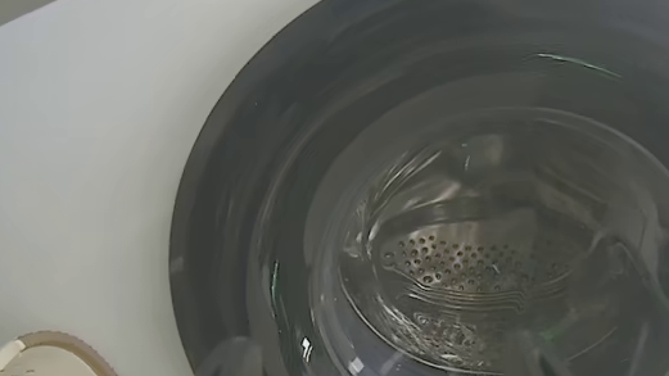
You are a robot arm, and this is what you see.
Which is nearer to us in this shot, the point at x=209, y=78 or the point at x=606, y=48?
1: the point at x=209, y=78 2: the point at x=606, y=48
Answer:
2
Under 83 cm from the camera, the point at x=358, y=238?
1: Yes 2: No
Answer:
1
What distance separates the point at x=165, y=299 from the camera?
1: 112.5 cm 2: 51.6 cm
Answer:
2
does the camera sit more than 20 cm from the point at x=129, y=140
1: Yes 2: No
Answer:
1
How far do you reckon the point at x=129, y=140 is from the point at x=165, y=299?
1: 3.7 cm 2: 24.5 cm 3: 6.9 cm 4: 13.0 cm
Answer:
4
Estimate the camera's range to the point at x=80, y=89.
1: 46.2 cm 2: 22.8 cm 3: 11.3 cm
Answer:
1
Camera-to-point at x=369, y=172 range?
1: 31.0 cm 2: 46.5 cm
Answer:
2
